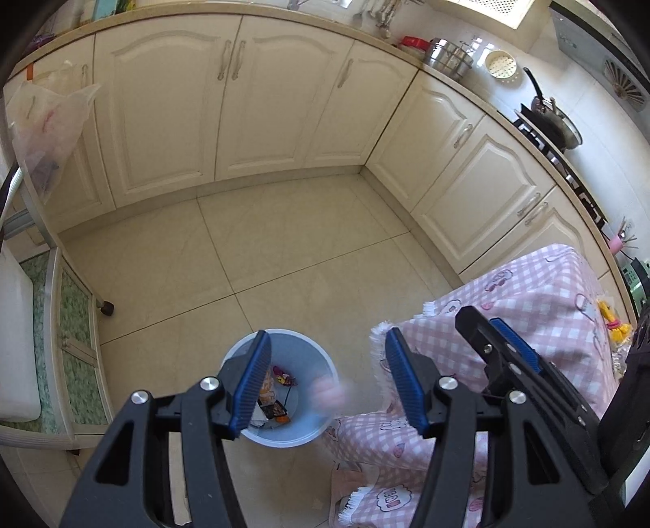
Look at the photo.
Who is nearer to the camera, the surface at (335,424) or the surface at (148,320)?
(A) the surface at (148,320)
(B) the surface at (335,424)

(B)

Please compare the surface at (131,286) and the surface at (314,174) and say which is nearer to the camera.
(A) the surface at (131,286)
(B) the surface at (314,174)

(A)

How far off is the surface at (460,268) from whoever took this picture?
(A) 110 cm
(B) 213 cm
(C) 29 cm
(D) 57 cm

(A)

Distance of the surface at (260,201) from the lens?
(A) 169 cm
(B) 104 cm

(B)

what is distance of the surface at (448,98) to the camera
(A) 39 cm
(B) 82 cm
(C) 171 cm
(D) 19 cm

(B)

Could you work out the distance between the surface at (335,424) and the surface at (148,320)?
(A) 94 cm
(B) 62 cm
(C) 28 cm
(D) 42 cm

(B)

